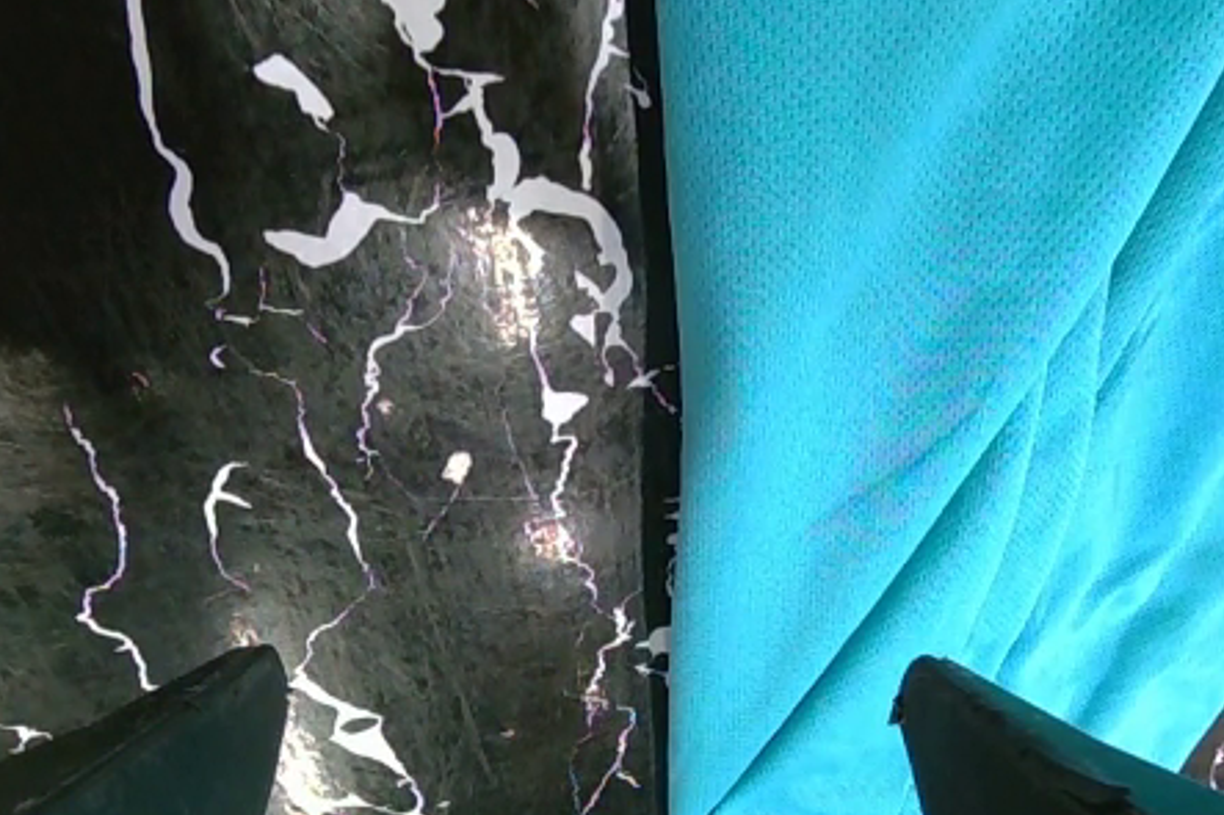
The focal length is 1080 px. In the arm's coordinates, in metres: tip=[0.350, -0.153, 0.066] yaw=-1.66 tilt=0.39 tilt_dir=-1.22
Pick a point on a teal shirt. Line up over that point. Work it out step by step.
Teal shirt: at (1081, 161)
Spot straight below the gripper: (491, 452)
Gap right in the image ≈ 0.086 m
Gap up in the image ≈ 0.051 m
Image right, in the arm's axes = (cos(yaw), sin(yaw)) = (cos(-1.66), sin(-1.66)) = (-0.089, -0.996)
Image up, in the arm's axes = (-sin(yaw), cos(yaw)) = (0.996, -0.089)
Move = gap right × image right + gap up × image up = 0.086 × (-0.089, -0.996) + 0.051 × (0.996, -0.089) = (0.043, -0.090) m
New position = tip + move = (0.350, -0.153) + (0.043, -0.090) = (0.393, -0.243) m
Distance to move = √(0.043² + (-0.090)²) = 0.100 m
Lined up already (within 0.02 m)? 0.100 ≥ 0.02, so no
